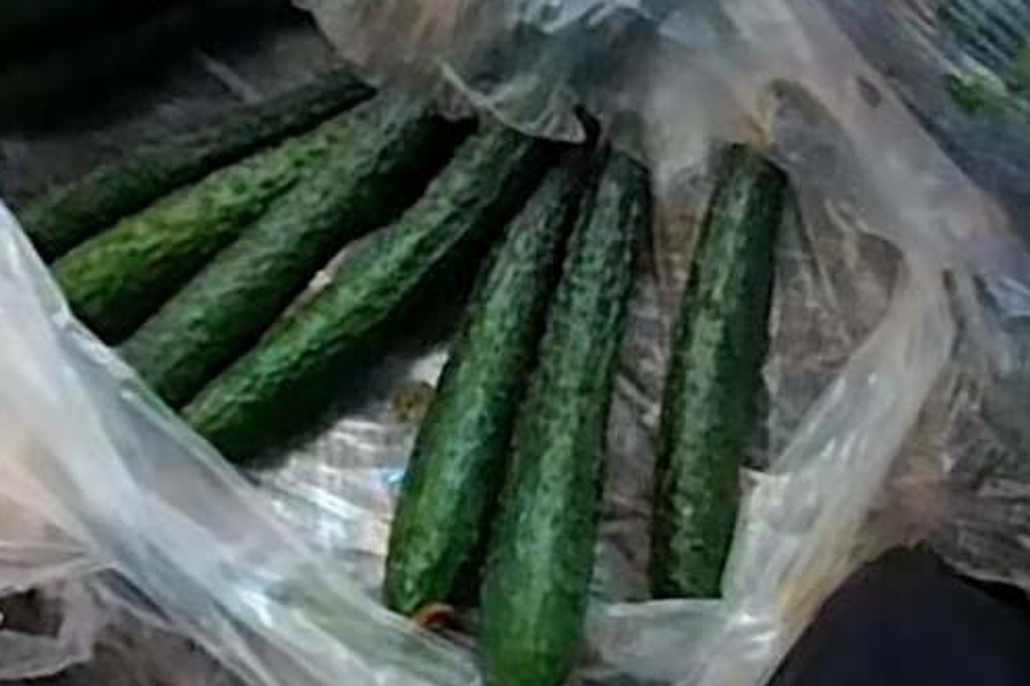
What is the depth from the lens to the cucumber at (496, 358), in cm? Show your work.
Edges: (546, 170), (421, 622)
True size across the view ≈ 19.5 cm
Size in pixels = √((546 − 421)² + (622 − 170)²) = 469 px
Focal length ≈ 1330 px
Distance from the camera = focal length × true size / size in pixels = 1330 × 19.5 / 469 = 55.3 cm
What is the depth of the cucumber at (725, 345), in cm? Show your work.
Edges: (739, 147), (690, 599)
True size across the view ≈ 20.2 cm
Size in pixels = √((739 − 690)² + (599 − 147)²) = 455 px
Distance from the camera = focal length × true size / size in pixels = 1330 × 20.2 / 455 = 59.0 cm
